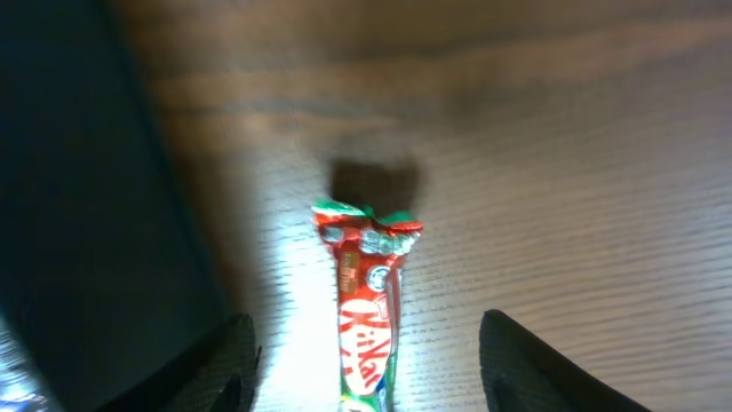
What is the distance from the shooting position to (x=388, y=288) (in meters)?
0.134

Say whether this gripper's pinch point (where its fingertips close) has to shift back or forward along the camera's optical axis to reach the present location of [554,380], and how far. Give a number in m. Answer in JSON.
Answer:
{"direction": "back", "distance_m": 0.033}

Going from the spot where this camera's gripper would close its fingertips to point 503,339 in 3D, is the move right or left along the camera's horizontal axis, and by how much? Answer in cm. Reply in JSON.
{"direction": "right", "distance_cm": 3.0}

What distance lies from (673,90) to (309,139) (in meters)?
0.137

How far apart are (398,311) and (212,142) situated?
0.101 metres

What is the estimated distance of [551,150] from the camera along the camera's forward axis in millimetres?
143

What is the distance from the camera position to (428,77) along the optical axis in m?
0.136

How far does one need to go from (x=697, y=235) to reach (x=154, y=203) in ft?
0.701

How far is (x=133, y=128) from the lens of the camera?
0.129 metres

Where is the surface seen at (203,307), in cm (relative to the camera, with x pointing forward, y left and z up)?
(14.7, 6.3, -4.1)

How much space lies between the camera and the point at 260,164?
0.146 meters

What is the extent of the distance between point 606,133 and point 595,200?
0.027 meters

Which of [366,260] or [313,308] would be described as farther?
[313,308]

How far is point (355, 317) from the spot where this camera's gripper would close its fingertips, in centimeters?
3.9

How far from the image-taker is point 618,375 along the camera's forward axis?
0.172 m

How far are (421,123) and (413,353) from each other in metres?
0.103

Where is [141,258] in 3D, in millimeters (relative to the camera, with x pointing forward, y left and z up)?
(119, 72, -17)

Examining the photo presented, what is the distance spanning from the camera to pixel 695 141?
141 mm

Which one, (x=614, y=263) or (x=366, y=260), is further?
(x=614, y=263)

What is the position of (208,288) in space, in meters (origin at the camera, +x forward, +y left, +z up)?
(0.153, 0.064, -0.035)

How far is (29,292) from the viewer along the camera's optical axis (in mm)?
82

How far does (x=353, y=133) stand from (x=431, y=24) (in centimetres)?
4.7

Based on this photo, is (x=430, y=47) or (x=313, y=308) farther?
(x=313, y=308)

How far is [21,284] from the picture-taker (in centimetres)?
8.0

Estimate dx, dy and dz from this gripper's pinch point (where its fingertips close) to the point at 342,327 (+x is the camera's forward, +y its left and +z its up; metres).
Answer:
(0.041, 0.007, -0.010)
